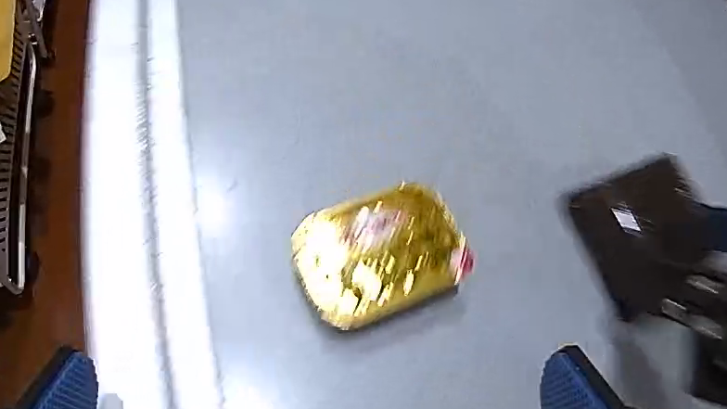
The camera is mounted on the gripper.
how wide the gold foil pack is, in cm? That'd be about 3.6 cm.
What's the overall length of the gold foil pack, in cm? Best guess, 5.1 cm.
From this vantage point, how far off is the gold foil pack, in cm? The gold foil pack sits about 16.5 cm away.
